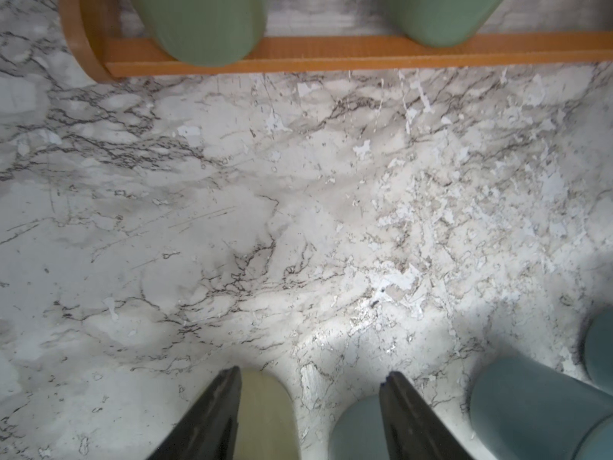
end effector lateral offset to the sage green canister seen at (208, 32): left 50 millimetres
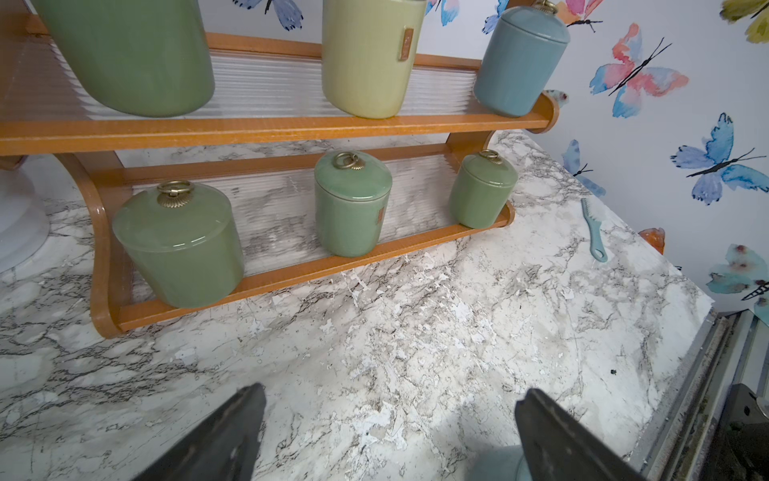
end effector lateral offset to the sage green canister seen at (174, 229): left 153 millimetres
